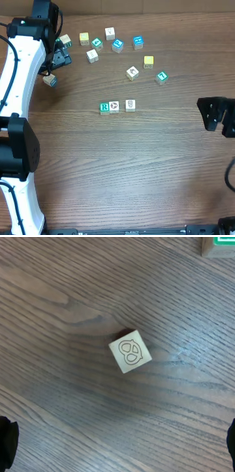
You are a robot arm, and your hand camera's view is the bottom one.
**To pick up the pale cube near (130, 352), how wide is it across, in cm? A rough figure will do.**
3

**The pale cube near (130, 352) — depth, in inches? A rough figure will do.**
7

